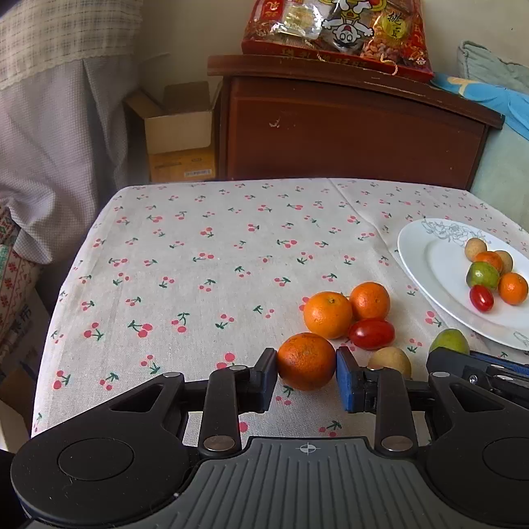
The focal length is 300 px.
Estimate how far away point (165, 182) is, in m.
0.51
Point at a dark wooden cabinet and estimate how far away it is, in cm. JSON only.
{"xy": [349, 130], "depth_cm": 39.2}
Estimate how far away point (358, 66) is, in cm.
49.5
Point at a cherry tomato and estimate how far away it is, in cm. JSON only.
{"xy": [371, 333], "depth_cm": 18.6}
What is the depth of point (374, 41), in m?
0.45
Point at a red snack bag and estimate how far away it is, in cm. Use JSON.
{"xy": [337, 32], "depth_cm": 42.9}
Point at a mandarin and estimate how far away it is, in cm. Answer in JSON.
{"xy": [306, 358], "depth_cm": 13.6}
